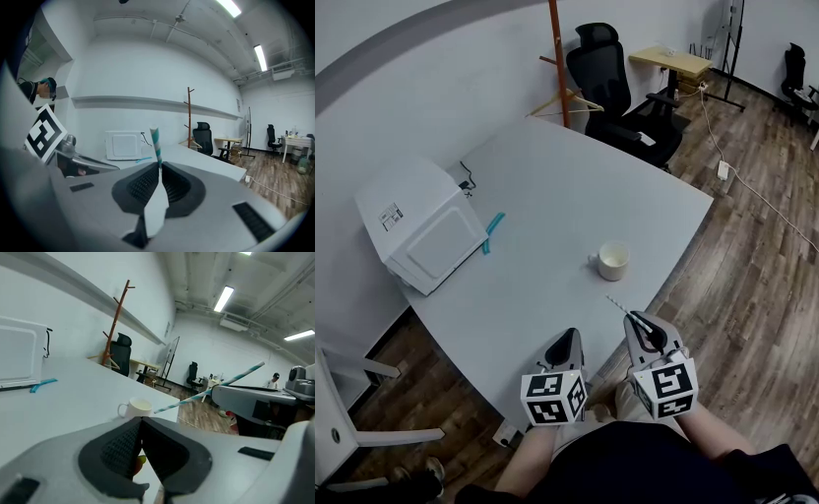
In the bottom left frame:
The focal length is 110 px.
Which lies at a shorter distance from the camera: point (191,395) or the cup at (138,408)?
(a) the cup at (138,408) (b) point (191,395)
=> (a) the cup at (138,408)
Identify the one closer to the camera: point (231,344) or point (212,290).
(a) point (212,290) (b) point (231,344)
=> (a) point (212,290)
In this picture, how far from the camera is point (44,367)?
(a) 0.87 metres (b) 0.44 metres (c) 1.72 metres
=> (b) 0.44 metres
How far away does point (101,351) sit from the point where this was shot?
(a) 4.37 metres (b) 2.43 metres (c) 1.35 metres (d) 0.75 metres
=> (c) 1.35 metres
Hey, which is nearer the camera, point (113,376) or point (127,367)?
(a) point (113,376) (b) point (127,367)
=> (a) point (113,376)
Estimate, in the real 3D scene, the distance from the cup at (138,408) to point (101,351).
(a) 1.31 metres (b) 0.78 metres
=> (a) 1.31 metres
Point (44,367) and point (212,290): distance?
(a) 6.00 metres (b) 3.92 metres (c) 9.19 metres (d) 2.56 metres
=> (b) 3.92 metres
